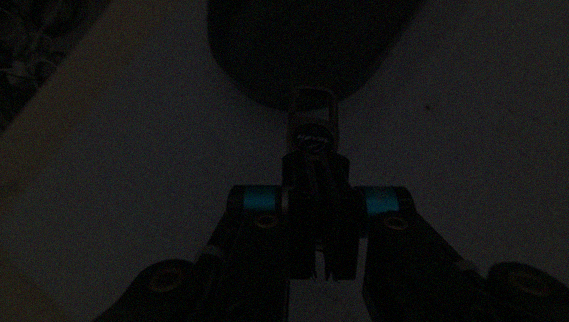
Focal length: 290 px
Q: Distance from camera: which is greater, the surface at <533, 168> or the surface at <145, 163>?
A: The surface at <145, 163>.
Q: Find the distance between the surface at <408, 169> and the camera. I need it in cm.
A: 21.9 cm.
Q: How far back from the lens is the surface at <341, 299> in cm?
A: 20.8 cm.
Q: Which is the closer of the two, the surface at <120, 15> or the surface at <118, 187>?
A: The surface at <118, 187>.
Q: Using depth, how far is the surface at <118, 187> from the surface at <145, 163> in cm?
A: 3.1 cm.
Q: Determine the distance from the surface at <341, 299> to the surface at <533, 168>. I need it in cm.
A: 16.8 cm.
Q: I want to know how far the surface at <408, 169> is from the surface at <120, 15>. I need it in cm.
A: 32.3 cm.
